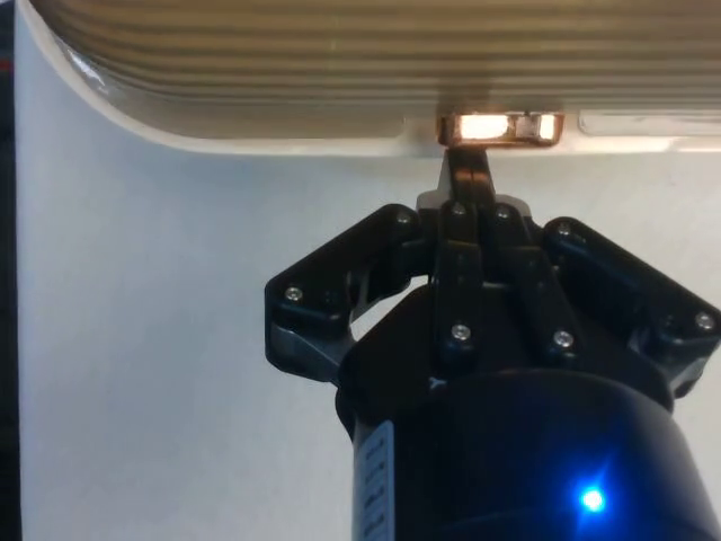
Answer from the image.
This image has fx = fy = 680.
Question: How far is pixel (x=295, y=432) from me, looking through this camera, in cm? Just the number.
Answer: 48.9

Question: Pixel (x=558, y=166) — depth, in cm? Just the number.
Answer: 41.5

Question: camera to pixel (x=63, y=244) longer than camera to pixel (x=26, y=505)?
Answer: No

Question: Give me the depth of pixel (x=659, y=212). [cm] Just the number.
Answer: 42.5

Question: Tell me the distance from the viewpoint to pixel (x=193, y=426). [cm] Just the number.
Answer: 48.9

